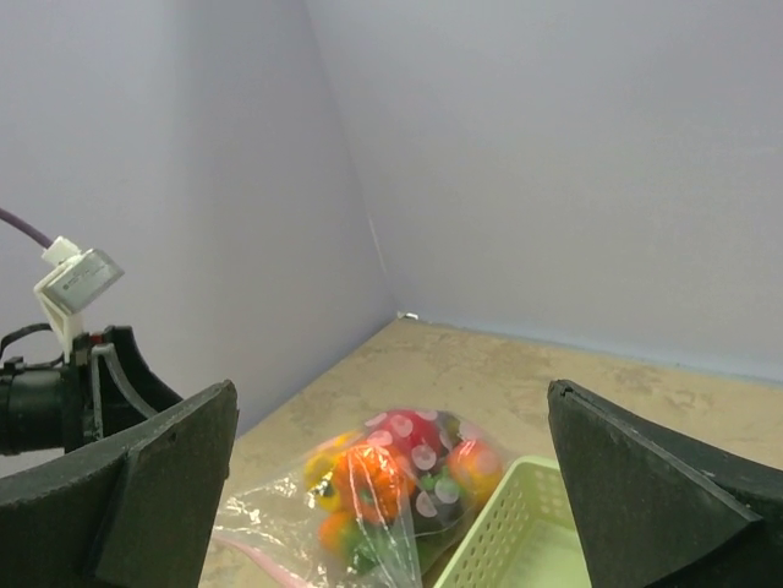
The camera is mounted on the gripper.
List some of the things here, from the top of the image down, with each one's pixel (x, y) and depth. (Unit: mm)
1. clear plastic produce bag: [377, 504]; 501 mm
2. light green plastic basket: [525, 537]; 552 mm

